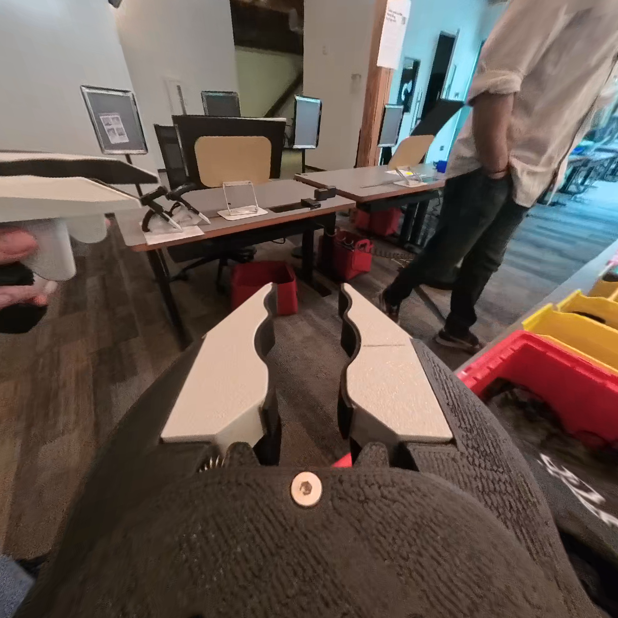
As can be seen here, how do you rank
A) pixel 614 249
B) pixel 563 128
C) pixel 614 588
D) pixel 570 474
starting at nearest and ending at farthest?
pixel 614 588 → pixel 570 474 → pixel 563 128 → pixel 614 249

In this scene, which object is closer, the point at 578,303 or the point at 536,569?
the point at 536,569

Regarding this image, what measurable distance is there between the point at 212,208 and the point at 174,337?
808 mm

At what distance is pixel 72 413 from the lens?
1189mm

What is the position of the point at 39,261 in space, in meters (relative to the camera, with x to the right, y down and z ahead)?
(-0.160, -0.028, 0.154)

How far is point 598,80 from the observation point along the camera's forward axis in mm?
827

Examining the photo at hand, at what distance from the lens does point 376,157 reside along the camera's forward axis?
2845 millimetres

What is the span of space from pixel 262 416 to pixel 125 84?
4.206 meters

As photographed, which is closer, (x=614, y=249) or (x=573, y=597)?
(x=573, y=597)

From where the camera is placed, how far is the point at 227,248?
1.274 m

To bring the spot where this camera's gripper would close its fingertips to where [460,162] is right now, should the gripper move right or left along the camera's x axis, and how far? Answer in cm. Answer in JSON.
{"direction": "right", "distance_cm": 59.8}

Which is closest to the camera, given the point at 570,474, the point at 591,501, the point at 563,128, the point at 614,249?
the point at 591,501

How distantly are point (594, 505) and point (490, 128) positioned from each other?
1.050 meters

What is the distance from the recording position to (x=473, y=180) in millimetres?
1004

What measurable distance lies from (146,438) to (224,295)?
201.4 centimetres

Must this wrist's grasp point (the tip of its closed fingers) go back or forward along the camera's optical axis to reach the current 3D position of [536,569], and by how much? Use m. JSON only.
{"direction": "back", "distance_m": 0.111}

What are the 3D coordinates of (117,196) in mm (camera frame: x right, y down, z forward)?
(-105, -62, 143)

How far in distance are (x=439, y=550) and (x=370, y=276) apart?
2.307 meters

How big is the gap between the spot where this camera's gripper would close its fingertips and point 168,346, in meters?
1.638

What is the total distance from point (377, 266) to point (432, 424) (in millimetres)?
2466

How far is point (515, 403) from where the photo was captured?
36.4 cm

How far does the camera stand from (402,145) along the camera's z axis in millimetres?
1678

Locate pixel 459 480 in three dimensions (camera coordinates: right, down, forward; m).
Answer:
(0.032, 0.036, 0.055)

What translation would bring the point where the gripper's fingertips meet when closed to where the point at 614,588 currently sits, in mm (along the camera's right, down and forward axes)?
(234, 227, 45)

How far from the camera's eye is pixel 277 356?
4.899 ft

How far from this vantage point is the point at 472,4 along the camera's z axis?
15.437ft

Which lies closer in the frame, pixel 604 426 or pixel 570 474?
pixel 570 474
